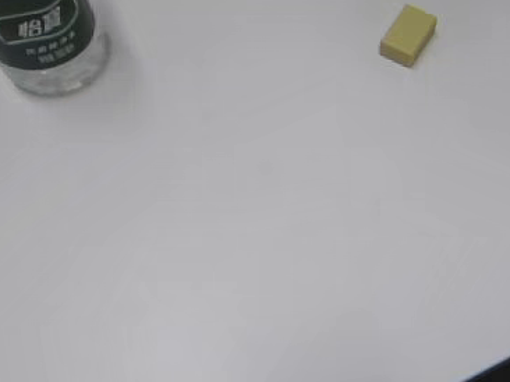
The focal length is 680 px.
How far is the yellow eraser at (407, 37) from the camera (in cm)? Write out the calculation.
True size: about 3.2 cm
Edge pixels: (393, 59), (424, 12)
Size in pixels = sqrt((424 - 393)^2 + (59 - 12)^2) = 56 px
Depth = focal length * true size / size in pixels = 680 * 3.2 / 56 = 38.9 cm
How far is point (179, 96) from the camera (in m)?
0.379
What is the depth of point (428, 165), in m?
0.365
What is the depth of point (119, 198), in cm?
35.3
